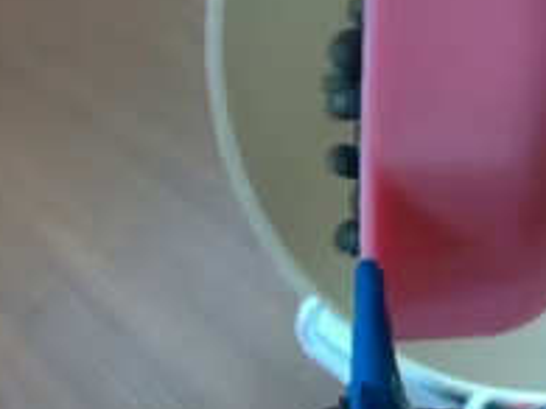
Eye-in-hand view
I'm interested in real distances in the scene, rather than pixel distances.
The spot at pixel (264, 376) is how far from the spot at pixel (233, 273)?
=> 4.4cm
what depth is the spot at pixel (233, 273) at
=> 38.8cm
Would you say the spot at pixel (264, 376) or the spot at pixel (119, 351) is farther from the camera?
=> the spot at pixel (119, 351)
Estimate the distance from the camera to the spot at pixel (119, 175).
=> 43.2cm
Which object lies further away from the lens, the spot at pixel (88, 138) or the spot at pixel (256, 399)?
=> the spot at pixel (88, 138)
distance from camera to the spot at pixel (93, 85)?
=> 44.0cm
